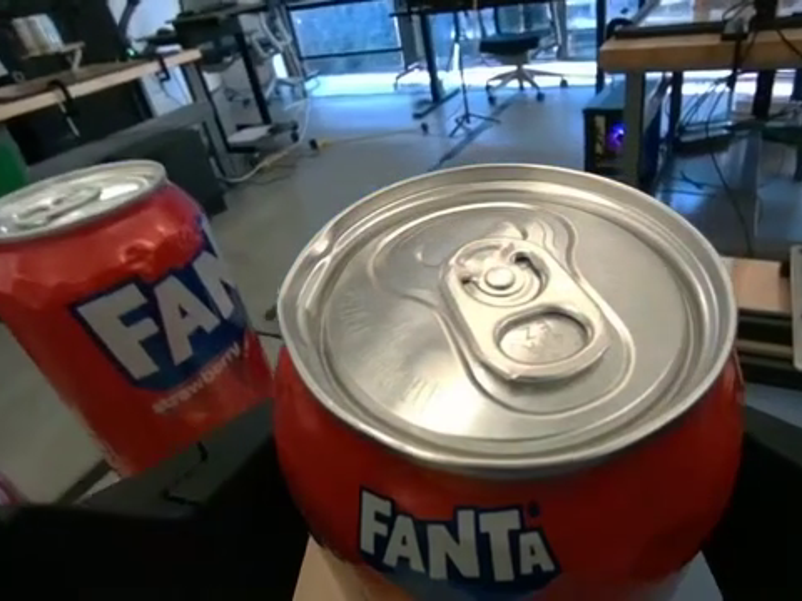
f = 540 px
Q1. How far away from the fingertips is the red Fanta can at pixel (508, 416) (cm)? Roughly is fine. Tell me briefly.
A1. Around 5 cm, I'd say.

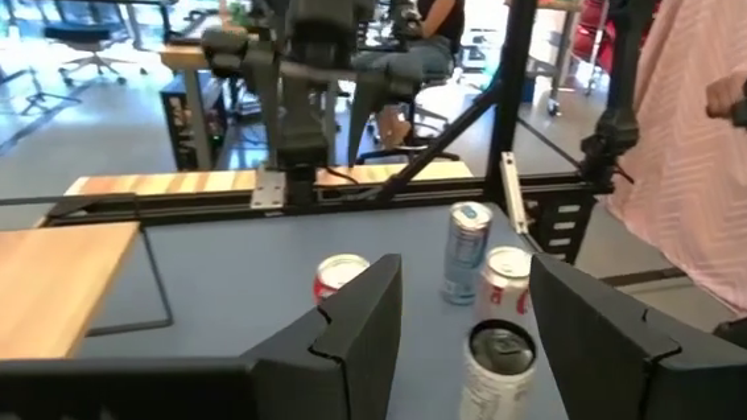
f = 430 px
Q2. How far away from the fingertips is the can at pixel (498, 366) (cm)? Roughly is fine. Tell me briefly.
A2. Around 24 cm, I'd say.

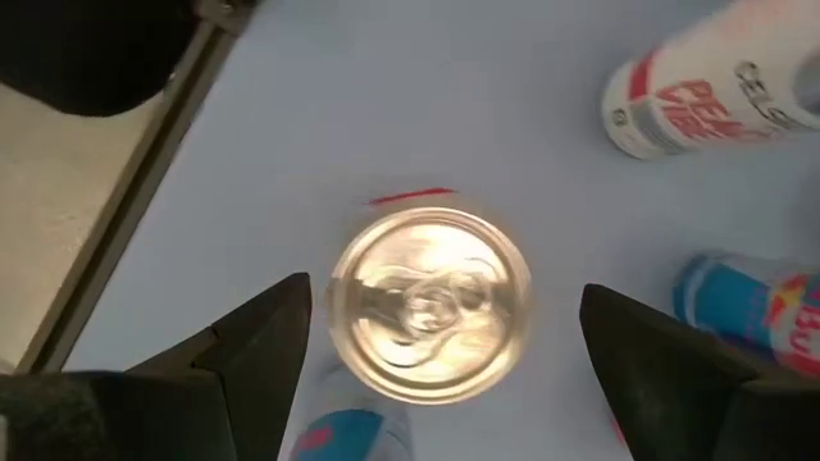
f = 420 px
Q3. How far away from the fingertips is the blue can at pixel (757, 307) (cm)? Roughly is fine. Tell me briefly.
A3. Around 18 cm, I'd say.

